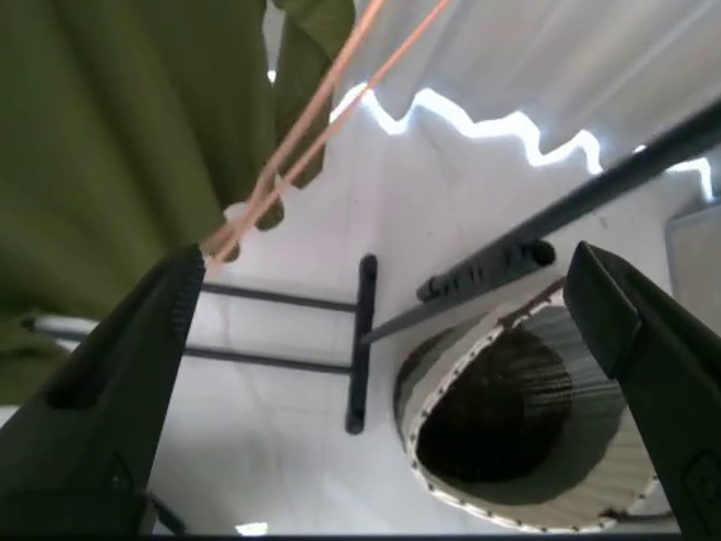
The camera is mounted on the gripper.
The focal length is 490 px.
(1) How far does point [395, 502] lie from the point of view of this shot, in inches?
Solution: 42.7 in from the camera.
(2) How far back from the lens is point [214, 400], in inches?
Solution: I'd say 41.3 in.
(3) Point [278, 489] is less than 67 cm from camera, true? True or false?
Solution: False.
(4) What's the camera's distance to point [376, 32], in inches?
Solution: About 41.7 in.
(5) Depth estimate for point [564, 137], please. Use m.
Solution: That's 1.388 m.
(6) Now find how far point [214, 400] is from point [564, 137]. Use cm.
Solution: roughly 117.1 cm
